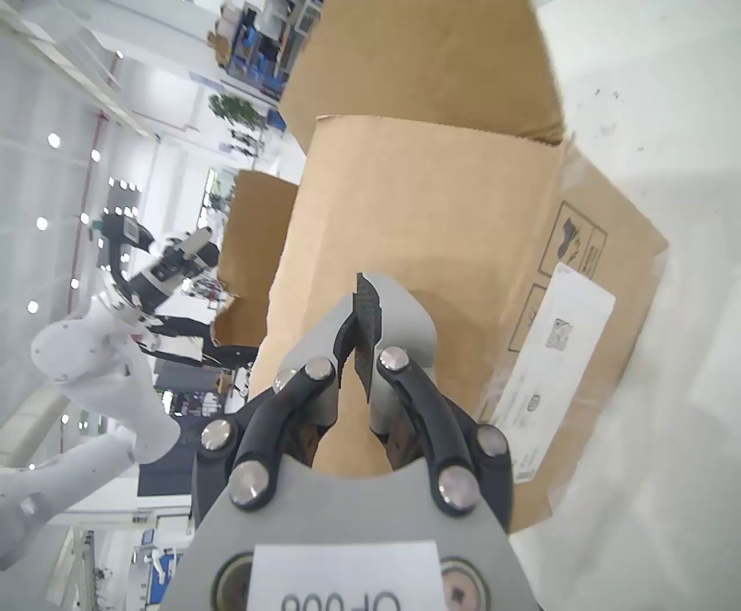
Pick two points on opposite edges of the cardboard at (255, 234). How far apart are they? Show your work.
True size ≈ 21.9 cm
Edge pixels: (231, 344), (268, 175)
Size in pixels = √((268 - 231)² + (344 - 175)²) = 173 px
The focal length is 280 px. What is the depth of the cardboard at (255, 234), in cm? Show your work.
Depth = focal length × true size / size in pixels = 280 × 21.9 / 173 = 35.4 cm
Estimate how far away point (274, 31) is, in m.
3.84
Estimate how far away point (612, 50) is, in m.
0.22
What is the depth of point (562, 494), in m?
0.21
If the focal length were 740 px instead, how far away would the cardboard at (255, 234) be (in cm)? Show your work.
Depth = focal length × true size / size in pixels = 740 × 21.9 / 173 = 93.7 cm
